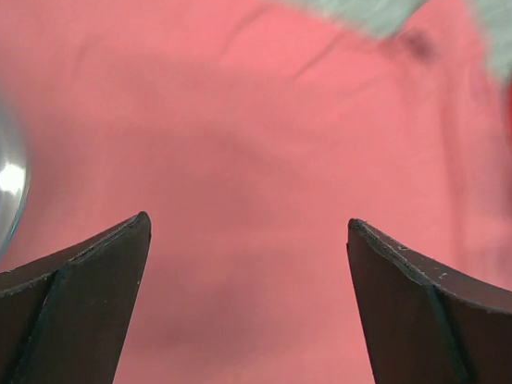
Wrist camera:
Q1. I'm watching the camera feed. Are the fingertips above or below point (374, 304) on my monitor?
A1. above

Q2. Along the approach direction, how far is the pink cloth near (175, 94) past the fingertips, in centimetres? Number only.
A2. 17.5

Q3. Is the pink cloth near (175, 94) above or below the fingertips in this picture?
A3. above

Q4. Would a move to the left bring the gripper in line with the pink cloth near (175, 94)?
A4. yes

